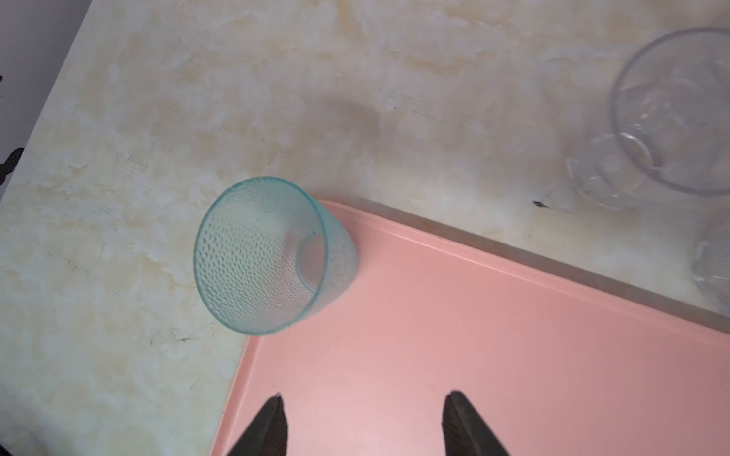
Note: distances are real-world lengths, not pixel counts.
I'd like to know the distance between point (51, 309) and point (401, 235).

Around 0.37 meters.

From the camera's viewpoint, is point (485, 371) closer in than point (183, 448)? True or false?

True.

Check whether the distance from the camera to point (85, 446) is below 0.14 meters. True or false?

False.

